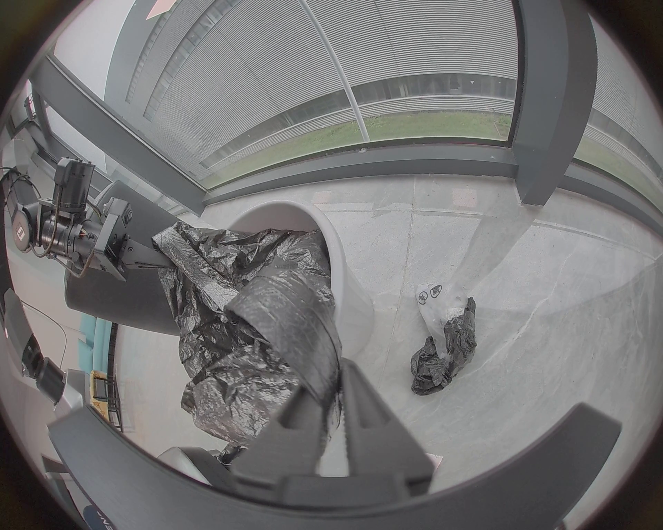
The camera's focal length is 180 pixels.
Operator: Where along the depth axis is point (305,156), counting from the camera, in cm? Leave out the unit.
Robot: 56.8
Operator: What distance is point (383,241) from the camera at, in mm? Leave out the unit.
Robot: 391
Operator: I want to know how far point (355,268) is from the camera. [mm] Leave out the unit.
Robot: 395
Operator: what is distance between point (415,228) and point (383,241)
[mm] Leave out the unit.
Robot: 77
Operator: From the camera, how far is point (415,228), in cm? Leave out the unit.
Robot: 36.9
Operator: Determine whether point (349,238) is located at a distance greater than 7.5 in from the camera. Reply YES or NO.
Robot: YES.
